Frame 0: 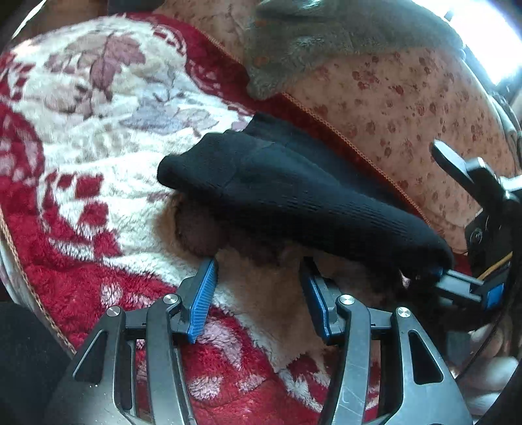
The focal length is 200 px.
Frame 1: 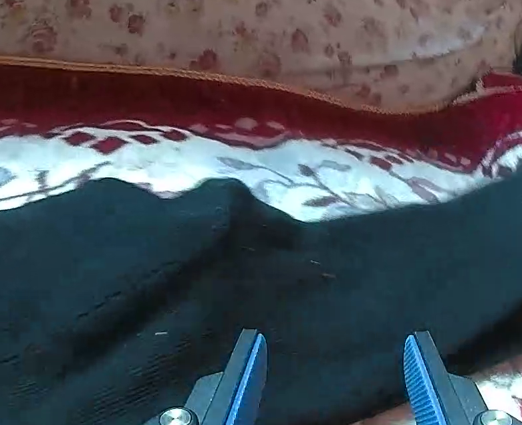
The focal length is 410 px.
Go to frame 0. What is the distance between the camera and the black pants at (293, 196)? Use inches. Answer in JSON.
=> {"result_in": 3.9}
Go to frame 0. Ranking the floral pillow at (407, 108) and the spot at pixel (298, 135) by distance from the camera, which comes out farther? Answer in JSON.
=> {"result": "floral pillow at (407, 108)"}
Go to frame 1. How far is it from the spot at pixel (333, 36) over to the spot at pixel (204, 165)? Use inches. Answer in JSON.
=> {"result_in": 11.0}
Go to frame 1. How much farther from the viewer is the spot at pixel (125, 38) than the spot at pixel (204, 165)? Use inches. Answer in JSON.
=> {"result_in": 2.5}
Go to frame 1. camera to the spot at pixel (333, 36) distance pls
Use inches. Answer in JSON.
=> {"result_in": 19.1}
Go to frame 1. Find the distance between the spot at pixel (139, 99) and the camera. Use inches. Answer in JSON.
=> {"result_in": 15.5}
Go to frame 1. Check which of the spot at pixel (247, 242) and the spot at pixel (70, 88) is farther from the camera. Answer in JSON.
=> {"result": "spot at pixel (70, 88)"}
